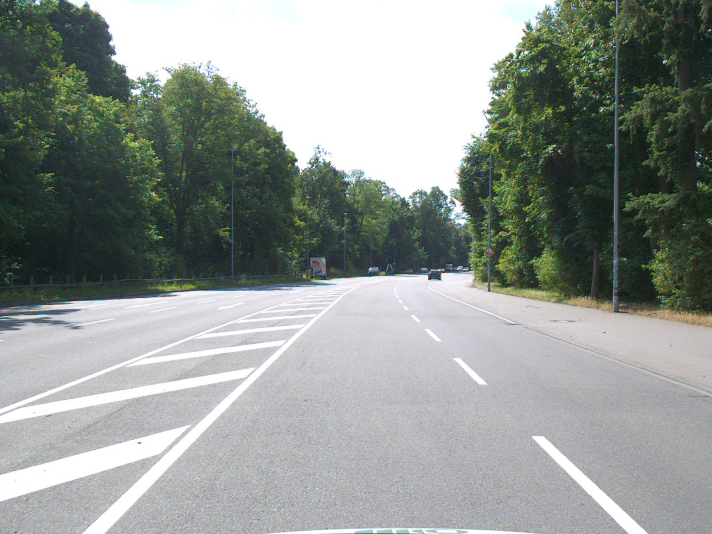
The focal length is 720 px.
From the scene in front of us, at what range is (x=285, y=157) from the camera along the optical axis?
7320 cm

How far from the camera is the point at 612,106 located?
28.6 m

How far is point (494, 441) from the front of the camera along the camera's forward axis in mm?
6438

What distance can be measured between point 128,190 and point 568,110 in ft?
84.0

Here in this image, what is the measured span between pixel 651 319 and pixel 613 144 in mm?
9382

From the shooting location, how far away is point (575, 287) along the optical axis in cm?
3734

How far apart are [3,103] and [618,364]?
94.8 feet

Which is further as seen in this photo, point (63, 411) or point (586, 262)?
point (586, 262)

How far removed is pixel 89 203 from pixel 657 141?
3011 centimetres

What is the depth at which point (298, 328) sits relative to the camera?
1787 centimetres

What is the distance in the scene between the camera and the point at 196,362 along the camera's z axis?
11.3 m

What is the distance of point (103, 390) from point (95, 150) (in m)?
35.8

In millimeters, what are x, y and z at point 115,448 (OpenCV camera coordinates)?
(-1995, 1436, 6027)

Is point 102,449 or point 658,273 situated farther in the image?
point 658,273

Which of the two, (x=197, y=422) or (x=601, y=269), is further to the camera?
(x=601, y=269)

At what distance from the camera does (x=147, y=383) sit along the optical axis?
9.19 m

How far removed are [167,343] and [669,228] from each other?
22.6 metres

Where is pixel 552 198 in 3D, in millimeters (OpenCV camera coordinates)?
(10063, -3360, 36543)

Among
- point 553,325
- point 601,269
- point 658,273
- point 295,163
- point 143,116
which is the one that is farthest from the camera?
point 295,163

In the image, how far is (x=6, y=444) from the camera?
20.1 ft

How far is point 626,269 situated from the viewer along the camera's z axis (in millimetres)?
29750

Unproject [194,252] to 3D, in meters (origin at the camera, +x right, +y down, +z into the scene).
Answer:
(-14.59, -1.21, 65.45)

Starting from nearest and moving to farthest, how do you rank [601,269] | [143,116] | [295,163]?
[601,269] → [143,116] → [295,163]
